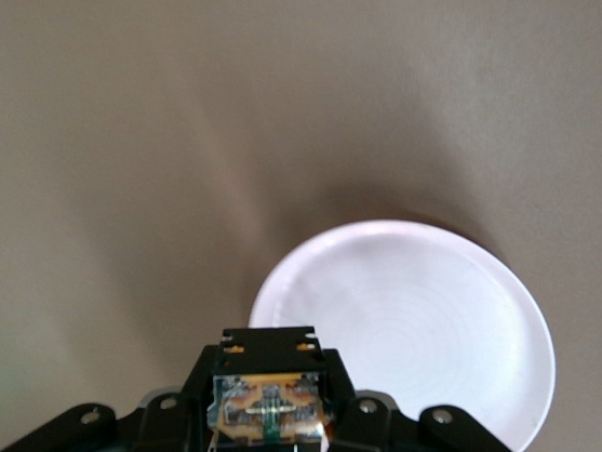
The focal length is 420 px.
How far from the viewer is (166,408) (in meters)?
0.116

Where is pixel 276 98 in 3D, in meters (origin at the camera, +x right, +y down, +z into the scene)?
(-0.016, -0.080, 0.261)

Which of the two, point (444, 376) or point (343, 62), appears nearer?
point (343, 62)

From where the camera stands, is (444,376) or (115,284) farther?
(115,284)

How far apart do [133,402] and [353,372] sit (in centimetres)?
19.0

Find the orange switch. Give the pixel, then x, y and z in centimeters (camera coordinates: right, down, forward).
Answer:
(267, 412), at (-1.0, 5.4, 12.2)

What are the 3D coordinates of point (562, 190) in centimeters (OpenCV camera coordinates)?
(14.7, -2.0, 23.2)

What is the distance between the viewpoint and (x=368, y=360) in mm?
277

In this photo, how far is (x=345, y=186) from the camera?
26.2cm

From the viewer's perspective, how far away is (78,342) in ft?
1.131

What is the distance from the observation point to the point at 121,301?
0.324 meters

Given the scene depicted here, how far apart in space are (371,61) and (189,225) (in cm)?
16.2

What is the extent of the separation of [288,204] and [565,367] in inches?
7.80

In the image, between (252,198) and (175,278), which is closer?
(252,198)

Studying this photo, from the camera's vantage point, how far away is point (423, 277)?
0.838ft

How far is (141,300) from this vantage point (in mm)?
320

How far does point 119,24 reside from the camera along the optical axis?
0.904 ft

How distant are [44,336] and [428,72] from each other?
360 millimetres
